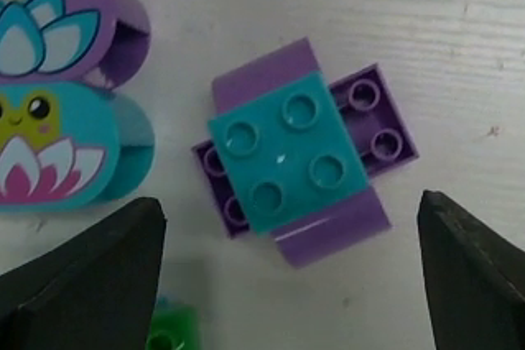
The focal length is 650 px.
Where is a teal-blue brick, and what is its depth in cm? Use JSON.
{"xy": [293, 165], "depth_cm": 15.8}
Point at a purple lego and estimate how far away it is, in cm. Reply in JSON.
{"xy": [354, 219], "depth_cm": 17.9}
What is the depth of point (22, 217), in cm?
22.5
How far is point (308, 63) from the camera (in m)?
0.18
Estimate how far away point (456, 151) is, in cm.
21.4
